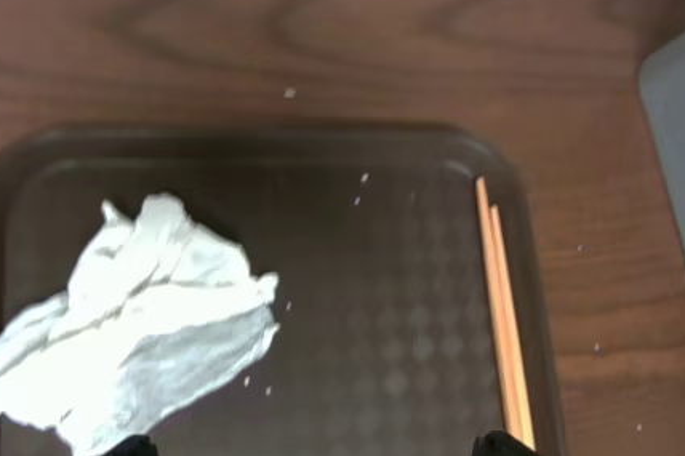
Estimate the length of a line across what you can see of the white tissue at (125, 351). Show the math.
Actual size ≈ 12.0 cm
Edge pixels: (60, 435), (216, 236)
Size in the image = √((216 − 60)² + (435 − 236)²) = 253 px
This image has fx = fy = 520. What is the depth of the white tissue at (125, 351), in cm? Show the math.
Distance = focal length × actual size / size in the image = 520 × 12.0 / 253 = 24.7 cm
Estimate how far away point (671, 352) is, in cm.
32.5
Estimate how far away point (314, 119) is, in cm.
30.9
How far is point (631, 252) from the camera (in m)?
0.334
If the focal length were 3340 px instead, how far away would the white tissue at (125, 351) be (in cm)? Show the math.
Distance = focal length × actual size / size in the image = 3340 × 12.0 / 253 = 158.4 cm
